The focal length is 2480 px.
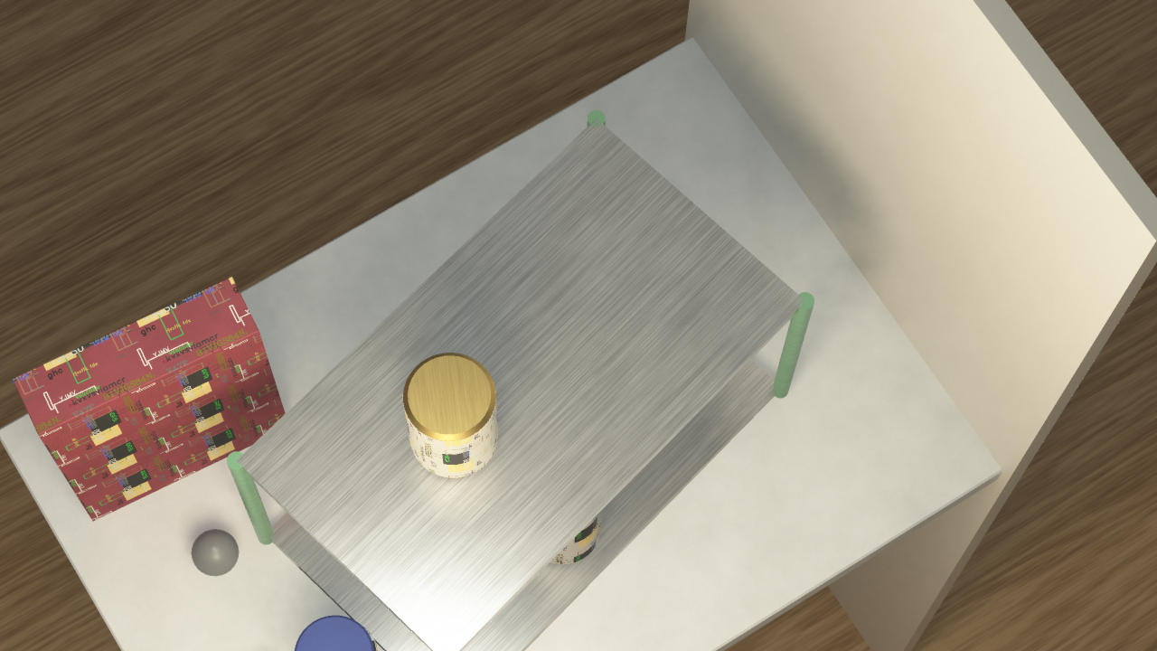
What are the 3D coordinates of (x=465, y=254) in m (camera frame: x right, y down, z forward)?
(-0.096, -0.061, 2.118)

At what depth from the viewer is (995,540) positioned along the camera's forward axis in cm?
317.4

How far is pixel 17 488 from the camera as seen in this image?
3180 millimetres

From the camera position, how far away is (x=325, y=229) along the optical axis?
331.0cm

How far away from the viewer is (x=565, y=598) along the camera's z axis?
7.374 feet

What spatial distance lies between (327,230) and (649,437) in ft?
4.346

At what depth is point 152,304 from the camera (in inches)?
128.72

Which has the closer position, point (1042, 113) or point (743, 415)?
point (1042, 113)

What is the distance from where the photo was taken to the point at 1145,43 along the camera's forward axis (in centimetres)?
342.1

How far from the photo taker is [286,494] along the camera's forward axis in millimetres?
2043

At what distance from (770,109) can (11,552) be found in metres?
1.300

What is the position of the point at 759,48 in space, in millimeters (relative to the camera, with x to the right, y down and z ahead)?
(168, -257, 2295)

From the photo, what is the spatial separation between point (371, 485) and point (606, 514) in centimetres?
30.5

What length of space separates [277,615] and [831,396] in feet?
1.816

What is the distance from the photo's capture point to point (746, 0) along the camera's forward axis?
2259 millimetres

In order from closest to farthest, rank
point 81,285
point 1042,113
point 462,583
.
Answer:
point 1042,113 → point 462,583 → point 81,285
